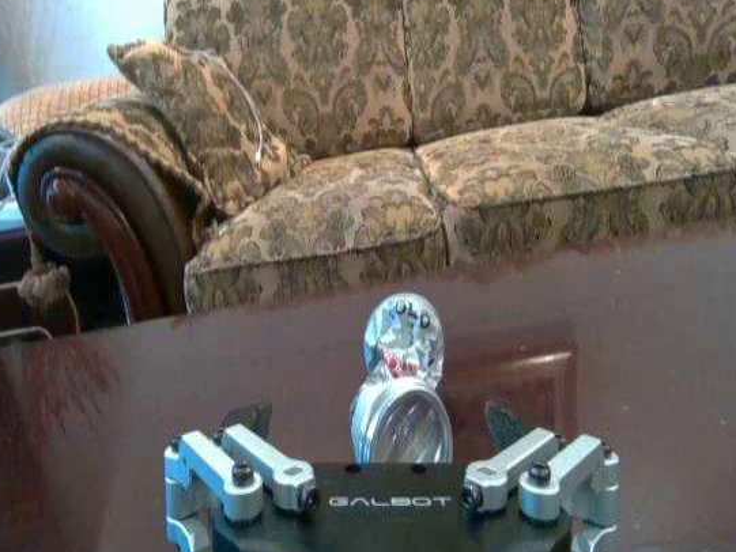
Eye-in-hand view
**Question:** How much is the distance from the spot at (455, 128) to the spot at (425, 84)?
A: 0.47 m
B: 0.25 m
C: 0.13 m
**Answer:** C

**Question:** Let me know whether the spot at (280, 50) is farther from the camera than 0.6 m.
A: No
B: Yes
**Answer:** B

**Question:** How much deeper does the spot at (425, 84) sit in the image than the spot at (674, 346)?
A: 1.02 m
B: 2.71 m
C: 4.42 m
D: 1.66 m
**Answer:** A

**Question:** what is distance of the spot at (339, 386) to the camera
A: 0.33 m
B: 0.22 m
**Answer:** A

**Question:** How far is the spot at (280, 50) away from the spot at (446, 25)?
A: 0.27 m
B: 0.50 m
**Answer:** B

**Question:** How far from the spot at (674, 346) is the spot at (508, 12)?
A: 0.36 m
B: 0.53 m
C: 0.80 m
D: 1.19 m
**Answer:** D

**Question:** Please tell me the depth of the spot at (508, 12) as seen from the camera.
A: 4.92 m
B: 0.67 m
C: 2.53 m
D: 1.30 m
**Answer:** D

